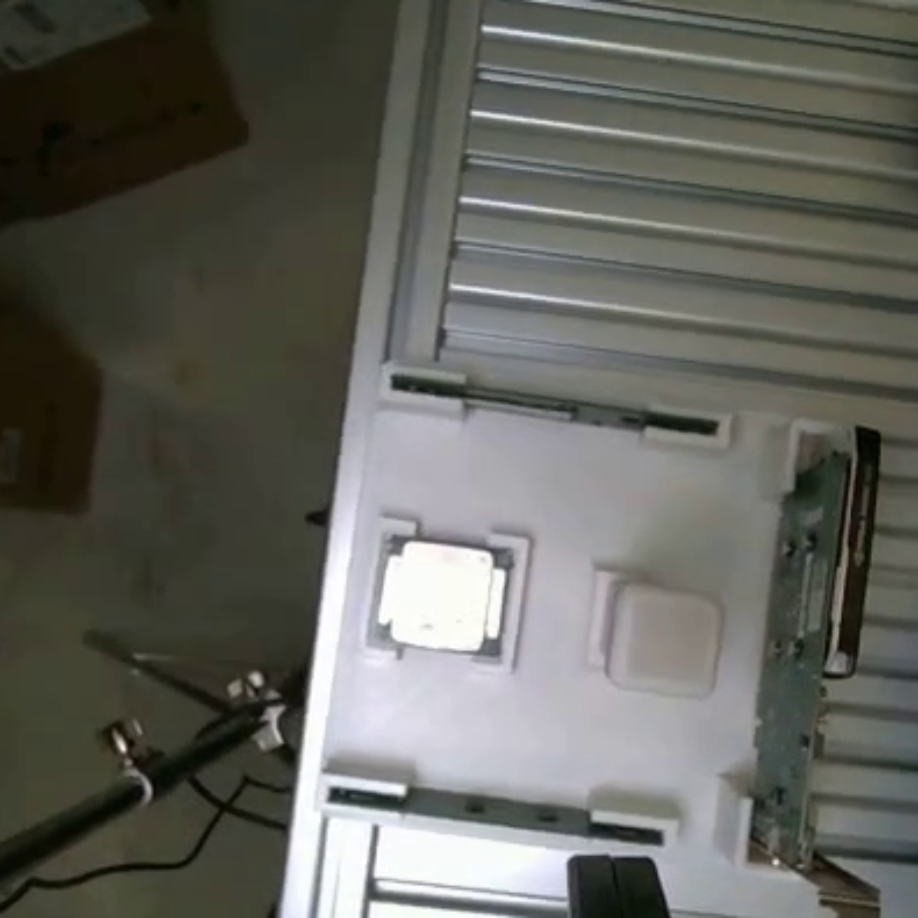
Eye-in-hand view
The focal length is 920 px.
Depth-wise, the white square block at (656, 635) or the white holder at (568, 519): which comes first? Reply in plain English. The white square block is in front.
Tell me how far into the scene the upright expansion card at (823, 647) sits, measured from the camera. Reply in plain English. 31.4 centimetres from the camera.
What's the camera depth reading for the CPU chip at (442, 596)? Reply in plain English. Somewhere near 37.2 centimetres.
